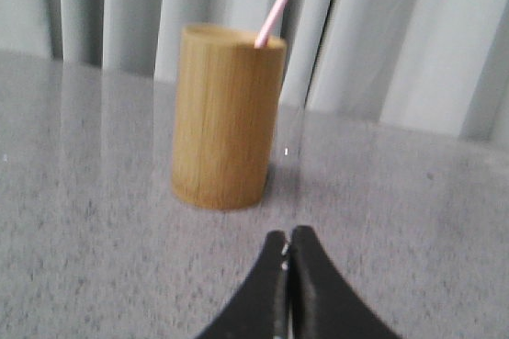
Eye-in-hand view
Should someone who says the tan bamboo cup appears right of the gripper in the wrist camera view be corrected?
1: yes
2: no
1
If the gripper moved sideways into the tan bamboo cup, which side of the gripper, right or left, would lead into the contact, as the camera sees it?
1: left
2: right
1
